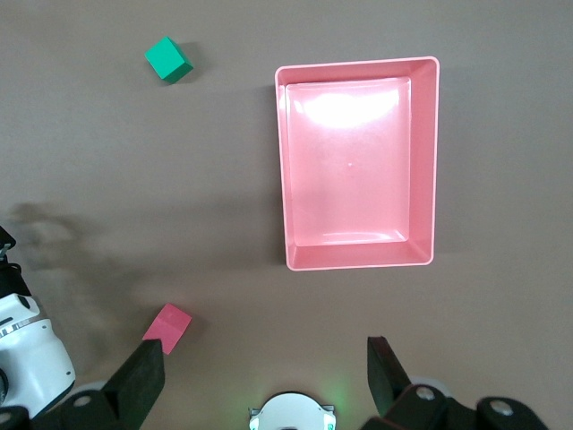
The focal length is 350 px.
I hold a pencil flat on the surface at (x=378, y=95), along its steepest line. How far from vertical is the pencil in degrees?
89
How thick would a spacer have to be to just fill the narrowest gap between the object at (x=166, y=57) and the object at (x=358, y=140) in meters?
0.15
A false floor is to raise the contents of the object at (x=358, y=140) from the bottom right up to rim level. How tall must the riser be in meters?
0.09
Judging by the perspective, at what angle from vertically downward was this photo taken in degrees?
13
